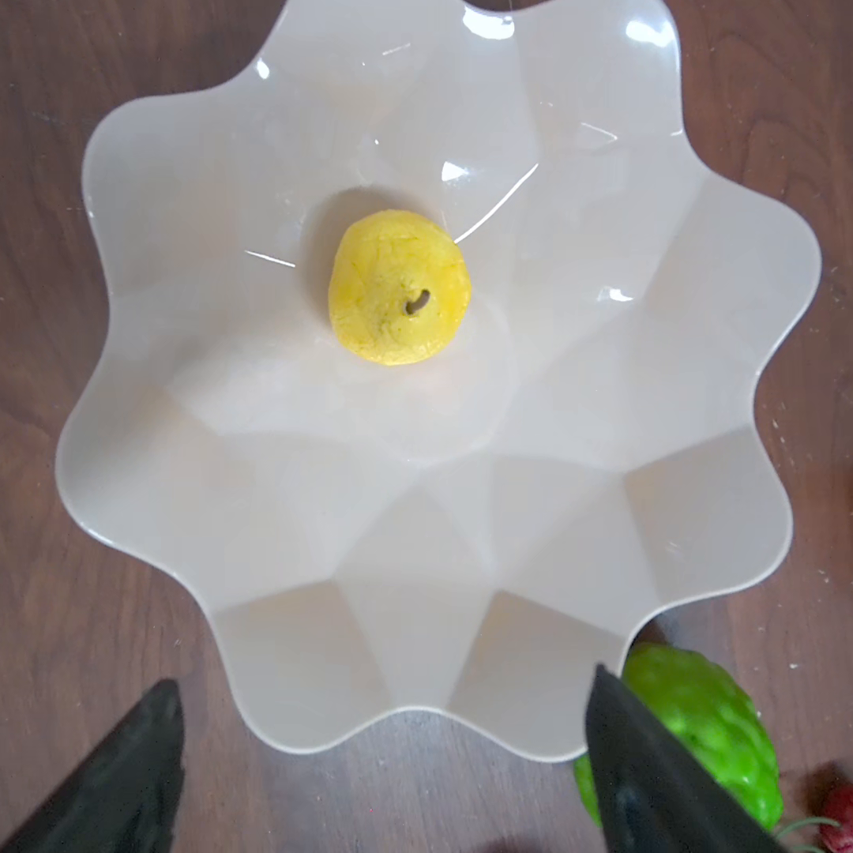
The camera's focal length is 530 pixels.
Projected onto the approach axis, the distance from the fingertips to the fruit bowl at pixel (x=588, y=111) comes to 17.1cm.
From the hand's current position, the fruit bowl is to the right.
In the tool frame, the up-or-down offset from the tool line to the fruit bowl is 8.6cm up.
